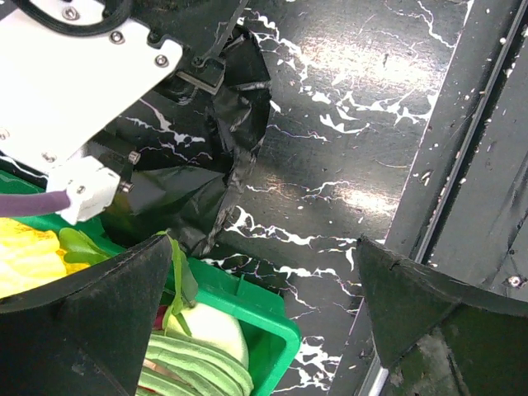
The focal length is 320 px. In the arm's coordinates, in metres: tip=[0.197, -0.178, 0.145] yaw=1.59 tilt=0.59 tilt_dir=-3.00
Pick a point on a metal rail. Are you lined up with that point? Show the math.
Metal rail: at (456, 166)
Going straight down, the gripper lands at: (275, 180)
Offset right in the image: about 0.150 m
Offset up in the image: about 0.016 m
Image right, in the arm's axes = (cos(yaw), sin(yaw)) = (cos(1.59), sin(1.59)) = (-0.019, 1.000)
Image up, in the arm's axes = (-sin(yaw), cos(yaw)) = (-1.000, -0.019)
Move = offset right * image right + offset up * image up = 0.150 * (-0.019, 1.000) + 0.016 * (-1.000, -0.019) = (-0.019, 0.150) m
Goal = tip + move = (0.197, -0.178) + (-0.019, 0.150) = (0.178, -0.028) m
Length of the move = sqrt((-0.019)^2 + 0.150^2) = 0.151 m
Lined up (within 0.02 m)? 0.151 >= 0.02, so no
